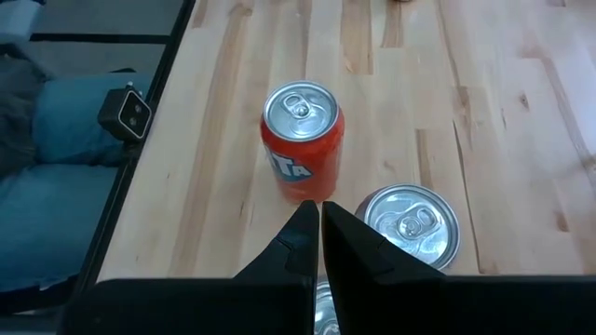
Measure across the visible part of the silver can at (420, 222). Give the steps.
Actual size ≈ 5.5 cm
Edge pixels: (375, 192), (457, 247)
Size in the image = √((457 - 375)² + (247 - 192)²) = 99 px
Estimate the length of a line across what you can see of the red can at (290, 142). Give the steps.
Actual size ≈ 5.9 cm
Edge pixels: (263, 142), (342, 142)
Size in the image = 342 - 263 = 79 px
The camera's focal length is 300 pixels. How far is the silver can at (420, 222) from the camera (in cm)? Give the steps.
Depth = focal length · actual size / size in the image = 300 · 5.5 / 99 = 16.7 cm
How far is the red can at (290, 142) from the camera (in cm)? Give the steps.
Depth = focal length · actual size / size in the image = 300 · 5.9 / 79 = 22.4 cm
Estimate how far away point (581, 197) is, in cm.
29.4
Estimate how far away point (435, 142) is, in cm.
33.5
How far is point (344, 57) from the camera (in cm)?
40.2
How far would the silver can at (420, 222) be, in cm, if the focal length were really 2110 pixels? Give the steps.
Depth = focal length · actual size / size in the image = 2110 · 5.5 / 99 = 117.2 cm
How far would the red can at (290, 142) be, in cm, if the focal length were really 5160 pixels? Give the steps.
Depth = focal length · actual size / size in the image = 5160 · 5.9 / 79 = 385.4 cm
